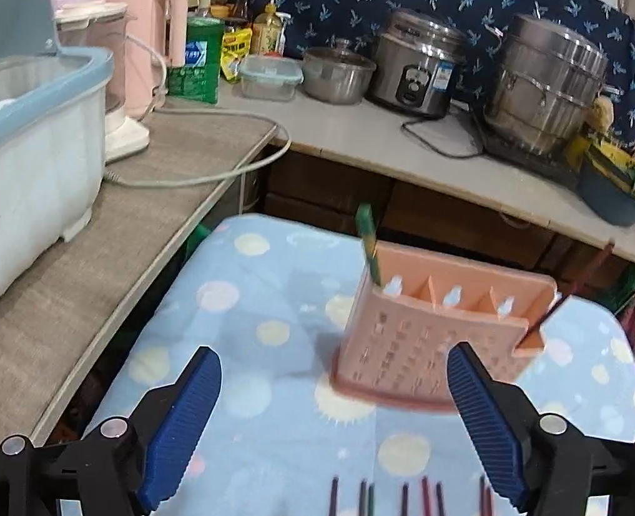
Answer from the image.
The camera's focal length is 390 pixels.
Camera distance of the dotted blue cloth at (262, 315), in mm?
422mm

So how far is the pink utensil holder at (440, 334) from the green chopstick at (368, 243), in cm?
10.4cm

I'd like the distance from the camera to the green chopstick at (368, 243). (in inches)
9.7in

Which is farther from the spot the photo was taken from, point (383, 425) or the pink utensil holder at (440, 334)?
point (383, 425)

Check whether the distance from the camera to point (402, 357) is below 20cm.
no

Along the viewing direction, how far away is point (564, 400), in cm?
38.1cm

